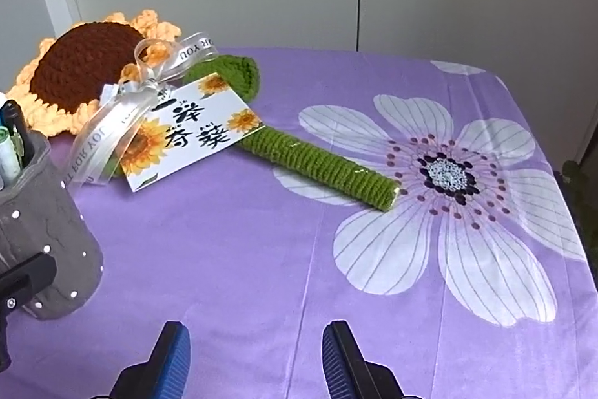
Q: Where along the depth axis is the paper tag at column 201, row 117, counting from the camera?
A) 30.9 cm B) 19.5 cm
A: A)
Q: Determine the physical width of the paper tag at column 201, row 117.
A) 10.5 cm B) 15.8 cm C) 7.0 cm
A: A)
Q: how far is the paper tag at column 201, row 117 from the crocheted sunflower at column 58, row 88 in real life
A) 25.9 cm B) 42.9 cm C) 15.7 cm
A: C)
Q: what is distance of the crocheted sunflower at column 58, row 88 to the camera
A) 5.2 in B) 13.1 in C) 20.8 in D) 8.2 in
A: B)
